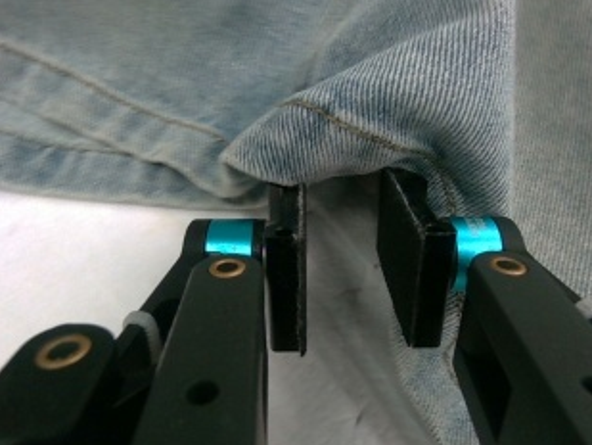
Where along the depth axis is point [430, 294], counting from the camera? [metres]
0.087 m.
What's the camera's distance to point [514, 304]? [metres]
Its depth is about 0.066 m.
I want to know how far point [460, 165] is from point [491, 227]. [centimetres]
They're about 1.9 cm apart.
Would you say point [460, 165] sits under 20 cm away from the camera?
Yep.
